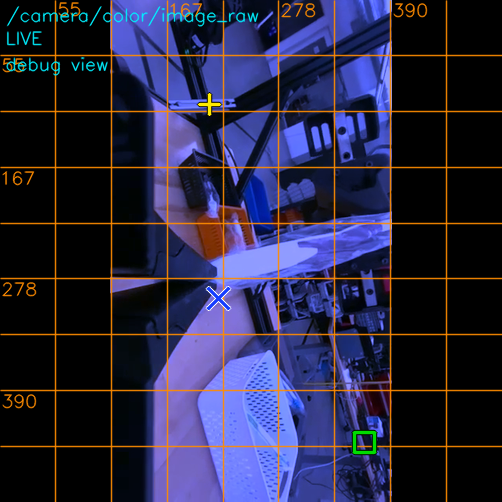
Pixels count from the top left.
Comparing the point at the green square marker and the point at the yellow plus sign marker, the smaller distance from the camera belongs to the point at the yellow plus sign marker.
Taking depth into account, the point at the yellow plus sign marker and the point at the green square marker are 260.9 cm apart.
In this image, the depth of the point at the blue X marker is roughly 51.0 cm.
